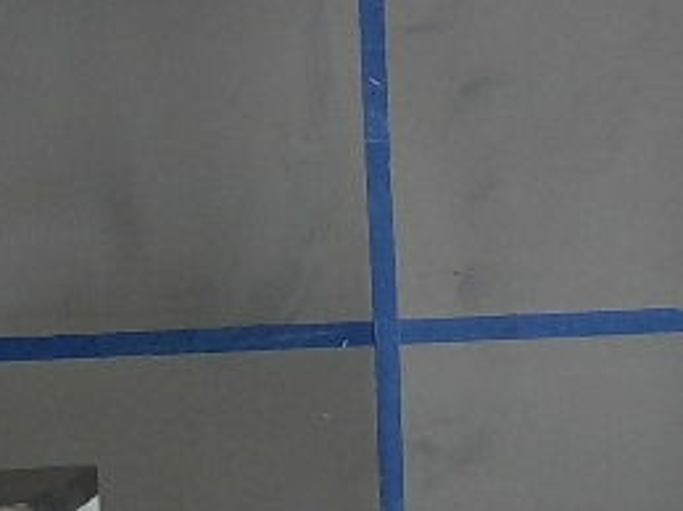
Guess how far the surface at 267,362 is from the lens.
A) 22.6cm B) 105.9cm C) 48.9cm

C

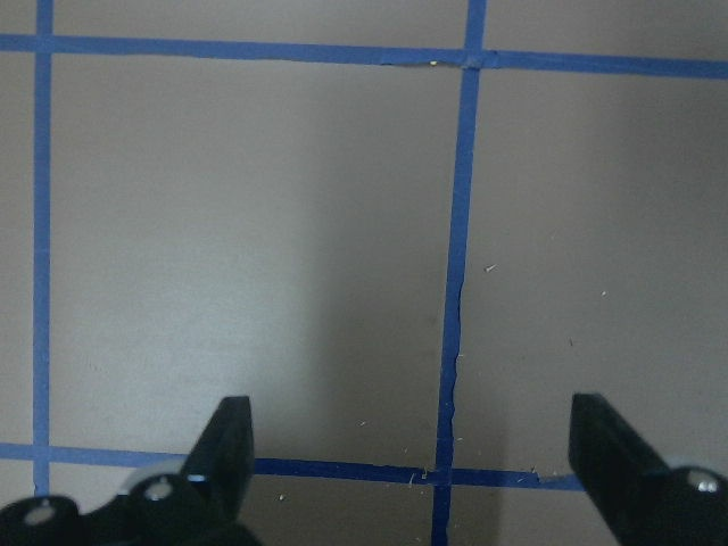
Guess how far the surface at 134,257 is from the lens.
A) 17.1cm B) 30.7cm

B

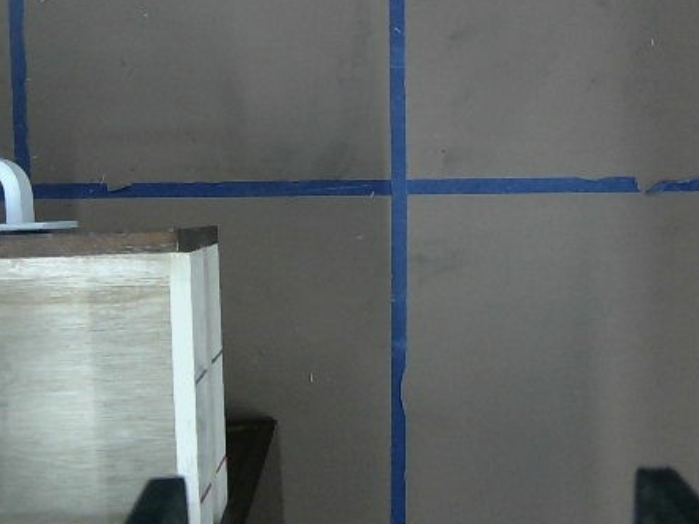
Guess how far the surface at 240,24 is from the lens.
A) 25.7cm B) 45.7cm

B

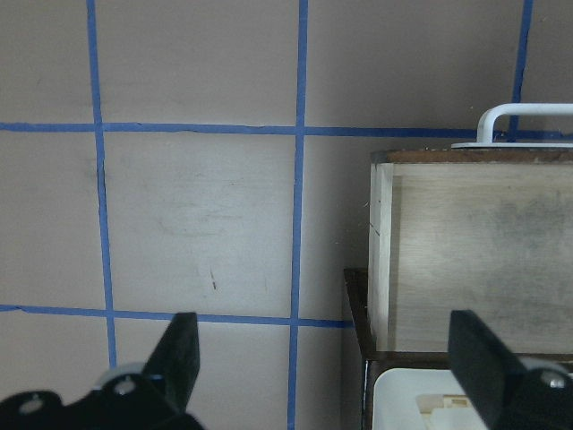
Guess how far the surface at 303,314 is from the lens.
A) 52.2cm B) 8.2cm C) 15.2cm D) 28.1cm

A

